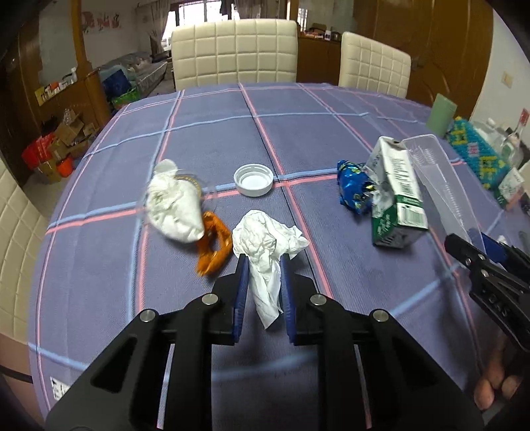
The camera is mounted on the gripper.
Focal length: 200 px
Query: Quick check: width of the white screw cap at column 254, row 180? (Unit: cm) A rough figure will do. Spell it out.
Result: Four centimetres.
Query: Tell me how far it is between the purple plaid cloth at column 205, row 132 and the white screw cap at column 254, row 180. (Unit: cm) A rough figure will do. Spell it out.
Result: Fourteen centimetres.
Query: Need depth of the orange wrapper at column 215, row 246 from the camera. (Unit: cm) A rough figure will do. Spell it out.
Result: Sixteen centimetres.
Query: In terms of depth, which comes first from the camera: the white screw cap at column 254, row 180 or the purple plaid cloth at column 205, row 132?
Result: The white screw cap.
